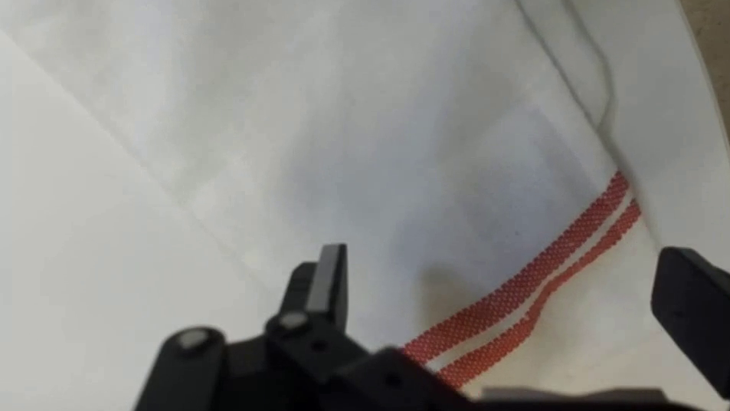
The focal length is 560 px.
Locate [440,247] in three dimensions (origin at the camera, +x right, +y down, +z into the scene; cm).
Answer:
(2.9, 1.6, 21.3)

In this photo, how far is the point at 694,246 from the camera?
22.0 cm

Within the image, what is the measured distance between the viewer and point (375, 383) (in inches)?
3.58

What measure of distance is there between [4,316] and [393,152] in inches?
6.20

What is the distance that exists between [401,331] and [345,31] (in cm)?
11.9

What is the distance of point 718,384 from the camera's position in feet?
0.422

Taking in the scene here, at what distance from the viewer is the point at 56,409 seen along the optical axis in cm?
23.6

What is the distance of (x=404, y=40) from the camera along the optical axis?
180mm

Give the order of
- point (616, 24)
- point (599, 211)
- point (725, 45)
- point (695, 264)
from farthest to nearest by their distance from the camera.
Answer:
point (725, 45), point (599, 211), point (616, 24), point (695, 264)

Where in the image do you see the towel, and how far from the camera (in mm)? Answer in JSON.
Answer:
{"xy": [361, 78], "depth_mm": 185}

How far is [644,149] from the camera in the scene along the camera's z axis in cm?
20.0

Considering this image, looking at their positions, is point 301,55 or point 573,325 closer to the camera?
point 301,55

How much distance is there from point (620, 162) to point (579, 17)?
5.6cm

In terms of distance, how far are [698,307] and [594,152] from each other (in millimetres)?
77

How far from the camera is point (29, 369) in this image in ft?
0.745

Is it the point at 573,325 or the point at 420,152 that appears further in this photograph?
the point at 573,325

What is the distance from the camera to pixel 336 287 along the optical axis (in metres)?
0.133

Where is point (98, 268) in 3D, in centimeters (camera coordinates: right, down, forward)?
(-9.7, 2.3, 21.1)
